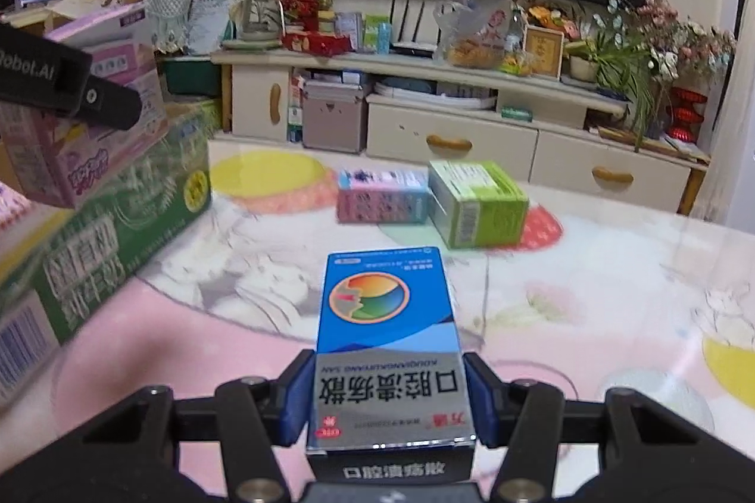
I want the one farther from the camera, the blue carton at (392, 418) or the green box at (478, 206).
the green box
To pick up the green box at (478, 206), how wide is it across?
8.5 cm
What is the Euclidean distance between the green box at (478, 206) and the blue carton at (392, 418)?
27.2 cm
